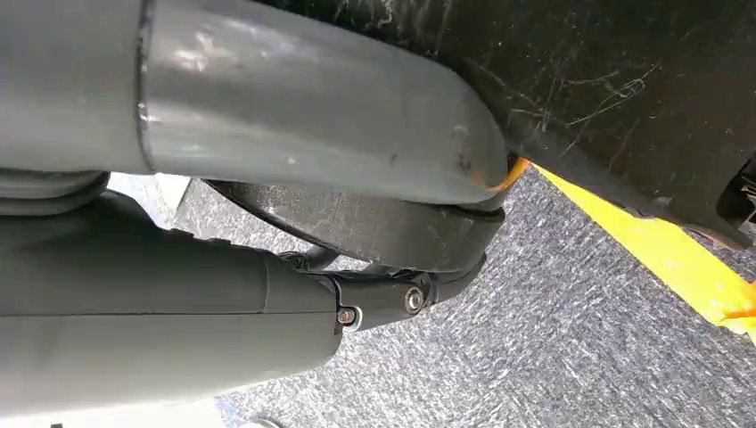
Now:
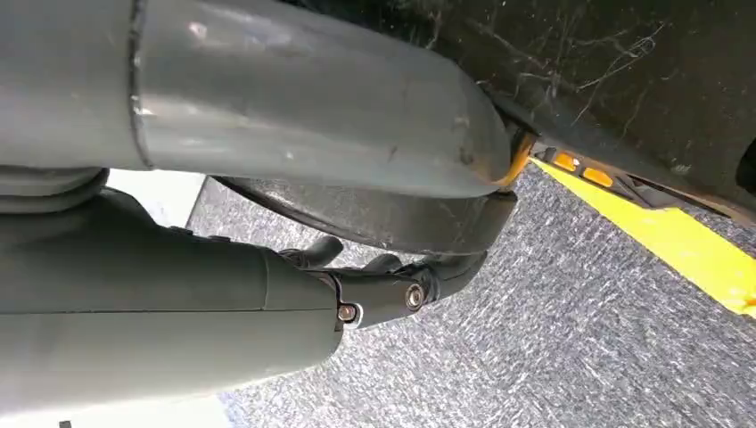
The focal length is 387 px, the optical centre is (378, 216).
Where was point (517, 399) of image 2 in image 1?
[497, 393]
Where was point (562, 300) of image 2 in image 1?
[548, 301]
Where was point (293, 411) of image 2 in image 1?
[278, 391]
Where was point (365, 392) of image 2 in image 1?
[349, 378]
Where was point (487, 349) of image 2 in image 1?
[471, 343]
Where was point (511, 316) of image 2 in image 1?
[497, 313]
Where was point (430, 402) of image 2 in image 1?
[412, 391]
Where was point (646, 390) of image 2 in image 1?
[622, 392]
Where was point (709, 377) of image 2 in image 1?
[683, 384]
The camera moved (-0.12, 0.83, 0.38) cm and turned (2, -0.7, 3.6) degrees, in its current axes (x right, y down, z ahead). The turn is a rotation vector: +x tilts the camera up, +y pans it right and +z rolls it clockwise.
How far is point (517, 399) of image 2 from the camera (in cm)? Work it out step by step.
In image 1: (497, 393)
Lens distortion: small
Without the rotation = (497, 393) rotated by (-2, 0.7, -3.6) degrees = (516, 402)
Parallax in y = 402 − 399 = 3 px, too small to triangulate
Estimated depth ≈ 70.4 cm
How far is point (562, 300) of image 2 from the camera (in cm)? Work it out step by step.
In image 1: (548, 301)
Lens distortion: small
Without the rotation = (548, 301) rotated by (-2, 0.7, -3.6) degrees = (561, 305)
Parallax in y = 305 − 300 = 5 px, too small to triangulate
Estimated depth ≈ 63.9 cm
